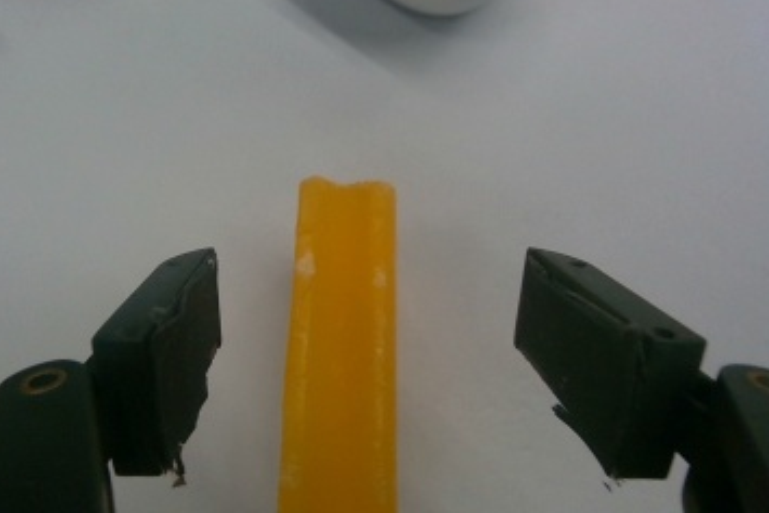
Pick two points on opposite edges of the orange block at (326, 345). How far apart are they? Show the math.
Actual span ≈ 2.7 cm
Edges: (289, 345), (395, 345)
Apparent span = 395 − 289 = 106 px
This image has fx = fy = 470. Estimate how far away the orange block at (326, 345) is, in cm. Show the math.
Depth = focal length × actual span ÷ apparent span = 470 × 2.7 ÷ 106 = 12.0 cm
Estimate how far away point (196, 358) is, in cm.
8.4
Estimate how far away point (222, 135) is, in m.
0.221
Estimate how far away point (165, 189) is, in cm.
21.3
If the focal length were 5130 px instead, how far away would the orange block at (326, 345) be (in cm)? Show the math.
Depth = focal length × actual span ÷ apparent span = 5130 × 2.7 ÷ 106 = 130.7 cm
